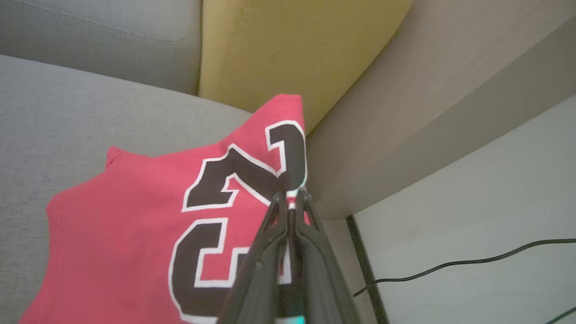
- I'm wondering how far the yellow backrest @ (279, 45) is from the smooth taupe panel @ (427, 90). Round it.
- 25 centimetres
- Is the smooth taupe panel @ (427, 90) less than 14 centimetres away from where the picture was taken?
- No
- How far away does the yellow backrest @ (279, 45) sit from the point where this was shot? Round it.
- 37 centimetres
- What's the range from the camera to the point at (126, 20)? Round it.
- 38 centimetres
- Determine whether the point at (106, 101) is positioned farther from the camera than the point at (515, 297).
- No
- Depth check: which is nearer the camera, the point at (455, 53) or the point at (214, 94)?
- The point at (455, 53)
